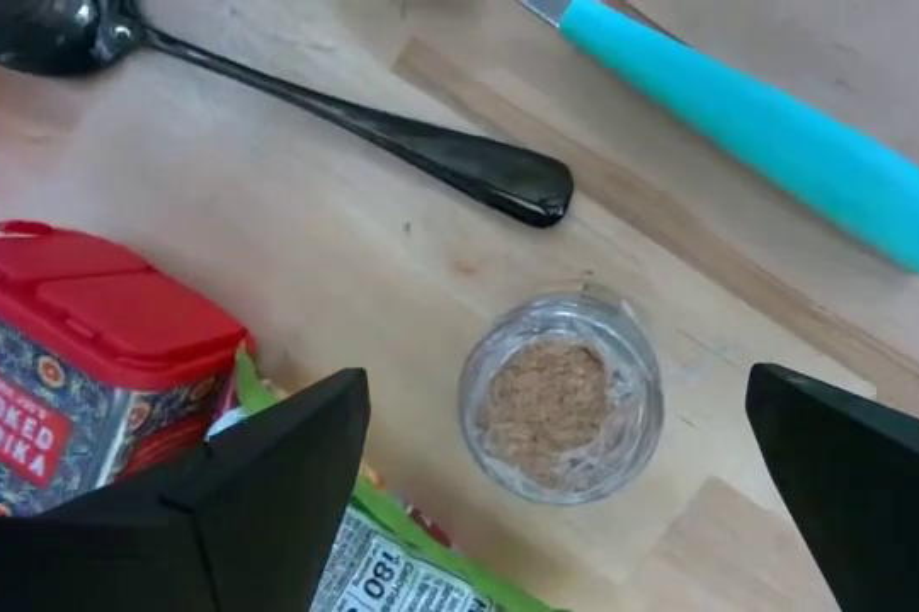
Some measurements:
<question>For a narrow frame that holds only half the photo, left or right, which half should go in so the black-handled spoon near <43, 36> is excluded?
(A) right (B) left</question>
<answer>A</answer>
<question>Which way, left or right, is the wrong direction to pan the camera to centre the black-handled spoon near <43, 36>?
(A) right (B) left</question>
<answer>A</answer>
<question>On a centred gripper, which side is a bumper pad against the red smoked-paprika tin near <108, 347> least needed, left or right?
(A) right (B) left</question>
<answer>A</answer>
